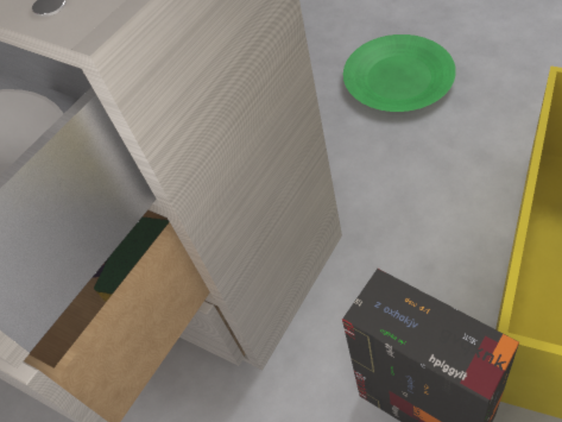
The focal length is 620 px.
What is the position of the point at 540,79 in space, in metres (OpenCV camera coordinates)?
(0.438, -0.224, 0.990)

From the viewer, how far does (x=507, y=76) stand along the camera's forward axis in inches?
39.60

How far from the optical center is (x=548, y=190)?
0.86 m

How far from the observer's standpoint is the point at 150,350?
600 mm

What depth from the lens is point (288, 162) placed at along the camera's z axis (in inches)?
25.78

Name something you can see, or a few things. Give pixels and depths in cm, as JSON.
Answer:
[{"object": "box", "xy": [428, 363], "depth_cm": 53.5}, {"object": "plate", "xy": [399, 73], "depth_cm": 104.8}]

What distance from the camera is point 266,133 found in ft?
1.95

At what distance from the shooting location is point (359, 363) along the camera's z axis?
2.119 ft

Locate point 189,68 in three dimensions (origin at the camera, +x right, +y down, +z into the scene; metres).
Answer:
(-0.066, -0.105, 0.463)

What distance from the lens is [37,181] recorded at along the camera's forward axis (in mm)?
416

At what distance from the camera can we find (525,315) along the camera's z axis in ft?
2.49
